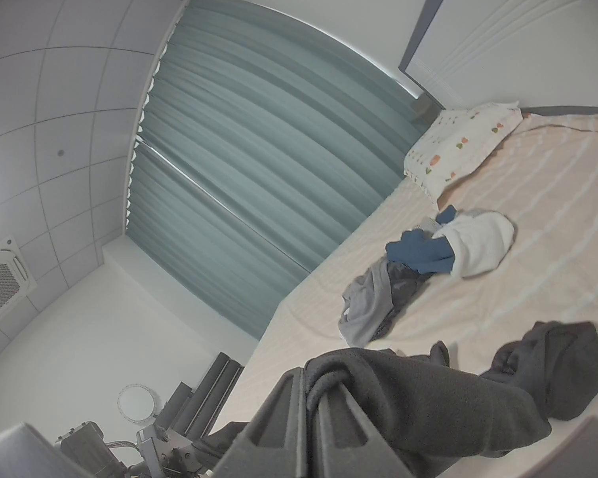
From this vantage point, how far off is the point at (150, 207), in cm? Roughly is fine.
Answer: approximately 232 centimeters
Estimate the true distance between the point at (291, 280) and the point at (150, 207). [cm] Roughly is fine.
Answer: approximately 205 centimeters
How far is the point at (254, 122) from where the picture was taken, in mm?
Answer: approximately 1569 millimeters
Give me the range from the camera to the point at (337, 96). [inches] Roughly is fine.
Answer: approximately 52 inches
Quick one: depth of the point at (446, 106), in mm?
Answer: approximately 845 millimeters
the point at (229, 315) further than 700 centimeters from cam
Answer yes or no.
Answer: no
